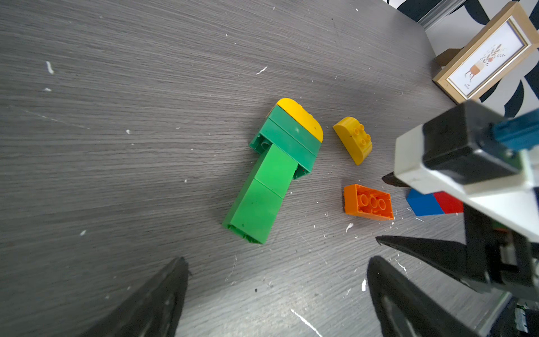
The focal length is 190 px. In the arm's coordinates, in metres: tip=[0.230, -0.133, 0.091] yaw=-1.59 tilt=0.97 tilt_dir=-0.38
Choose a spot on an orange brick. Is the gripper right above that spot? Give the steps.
Orange brick: pixel (367, 202)
Going straight down, the gripper lands at: (232, 261)
Gap right in the image ~ 0.156 m
Gap up in the image ~ 0.057 m
Image right, in the arm's axes = (cos(yaw), sin(yaw)) = (cos(-1.59), sin(-1.59)) = (-0.019, -1.000)
Image up, in the arm's axes = (-sin(yaw), cos(yaw)) = (1.000, -0.019)
Move = gap right * image right + gap up * image up = 0.156 * (-0.019, -1.000) + 0.057 * (1.000, -0.019) = (0.054, -0.157) m
New position = tip + move = (0.230, -0.133) + (0.054, -0.157) = (0.284, -0.290) m
Distance to move = sqrt(0.054**2 + (-0.157)**2) = 0.166 m
Lined up (within 0.02 m)? 0.166 >= 0.02, so no
